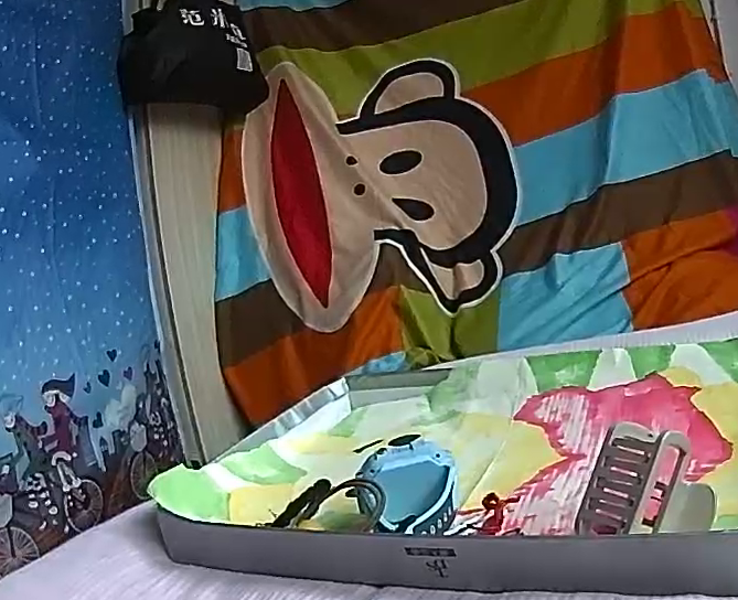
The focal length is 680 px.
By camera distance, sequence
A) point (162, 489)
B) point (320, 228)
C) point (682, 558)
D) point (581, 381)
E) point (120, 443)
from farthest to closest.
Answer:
point (320, 228)
point (120, 443)
point (581, 381)
point (162, 489)
point (682, 558)

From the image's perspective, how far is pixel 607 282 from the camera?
1303 millimetres

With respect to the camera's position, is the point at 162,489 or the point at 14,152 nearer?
the point at 162,489

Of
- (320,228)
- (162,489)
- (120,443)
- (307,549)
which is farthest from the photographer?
(320,228)

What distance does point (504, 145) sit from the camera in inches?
63.59

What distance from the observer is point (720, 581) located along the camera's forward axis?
22.1cm

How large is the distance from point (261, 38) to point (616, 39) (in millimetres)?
900

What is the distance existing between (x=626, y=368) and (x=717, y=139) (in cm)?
120.3

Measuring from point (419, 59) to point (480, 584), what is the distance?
5.361ft

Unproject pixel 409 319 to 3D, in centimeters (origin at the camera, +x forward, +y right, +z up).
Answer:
(143.2, 8.6, -4.1)

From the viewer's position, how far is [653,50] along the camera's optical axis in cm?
147.0

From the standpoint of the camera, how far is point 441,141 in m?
1.659

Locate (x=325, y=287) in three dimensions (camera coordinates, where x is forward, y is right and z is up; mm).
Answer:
(1501, -95, 29)

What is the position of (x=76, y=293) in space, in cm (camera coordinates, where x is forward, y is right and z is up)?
(114.9, -53.2, 3.0)

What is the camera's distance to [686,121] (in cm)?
142.3

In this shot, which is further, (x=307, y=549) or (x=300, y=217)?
(x=300, y=217)

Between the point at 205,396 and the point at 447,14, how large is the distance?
3.716ft

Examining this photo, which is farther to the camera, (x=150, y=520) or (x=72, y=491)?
(x=72, y=491)

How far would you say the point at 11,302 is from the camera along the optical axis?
101.4 cm

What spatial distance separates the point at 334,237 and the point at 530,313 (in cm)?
47.9

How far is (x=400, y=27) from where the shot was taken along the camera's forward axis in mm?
1729

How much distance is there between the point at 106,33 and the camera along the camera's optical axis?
1.310 m

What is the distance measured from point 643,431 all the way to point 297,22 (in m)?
1.722
